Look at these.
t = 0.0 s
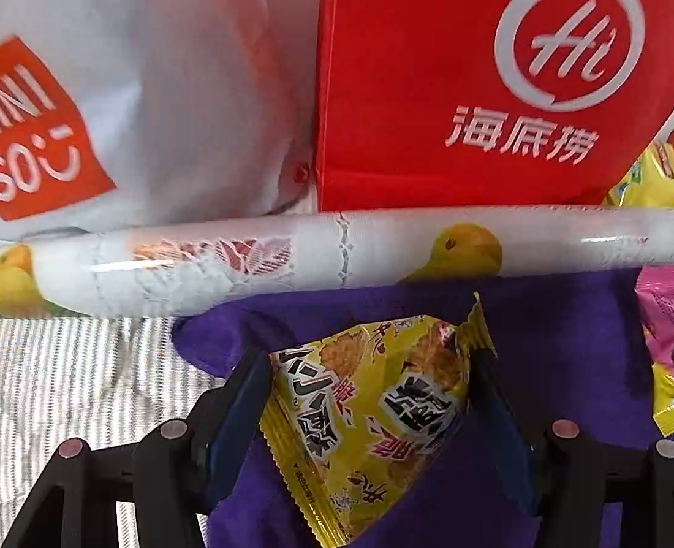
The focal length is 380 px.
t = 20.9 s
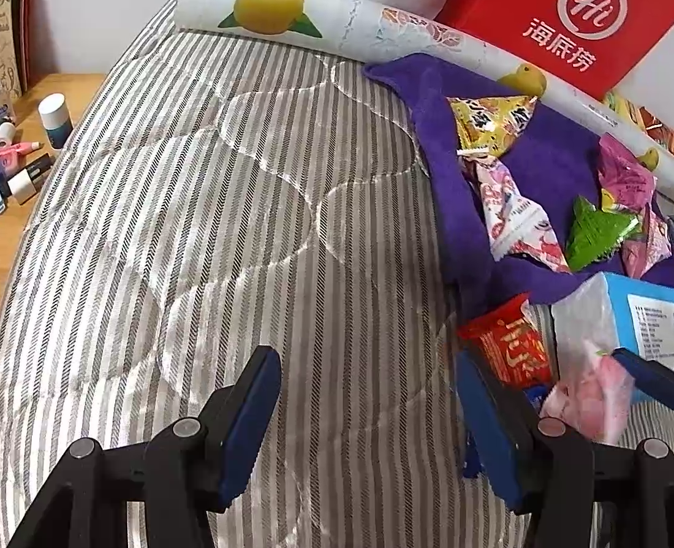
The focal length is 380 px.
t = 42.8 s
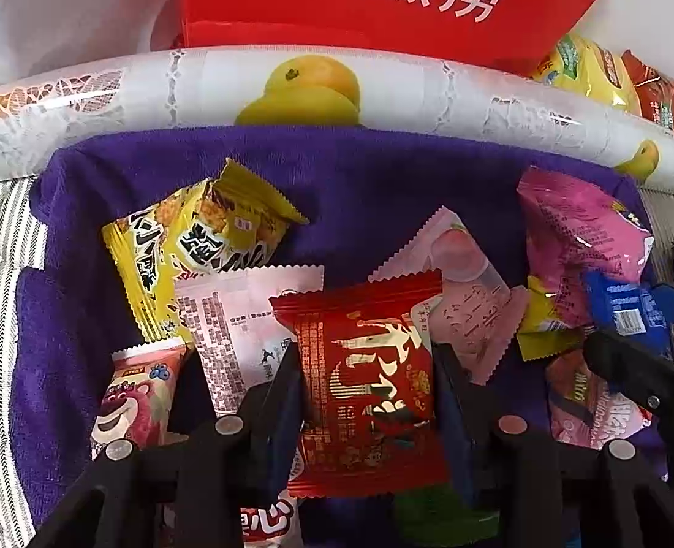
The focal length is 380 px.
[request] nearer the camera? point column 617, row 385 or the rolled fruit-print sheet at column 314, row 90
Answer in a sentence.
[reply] Point column 617, row 385 is the nearer one.
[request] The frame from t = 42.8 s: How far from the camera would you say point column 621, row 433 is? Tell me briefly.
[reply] About 126 mm from the camera.
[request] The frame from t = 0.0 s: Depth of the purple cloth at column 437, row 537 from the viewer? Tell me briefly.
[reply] Estimated at 151 mm.
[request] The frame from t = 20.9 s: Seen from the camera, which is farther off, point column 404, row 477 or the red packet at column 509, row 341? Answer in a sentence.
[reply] The red packet at column 509, row 341 is the more distant one.
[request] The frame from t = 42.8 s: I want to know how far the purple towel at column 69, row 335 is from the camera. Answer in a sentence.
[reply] The depth is 114 mm.
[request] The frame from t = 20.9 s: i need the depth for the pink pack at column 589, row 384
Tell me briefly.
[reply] Maybe 142 mm.
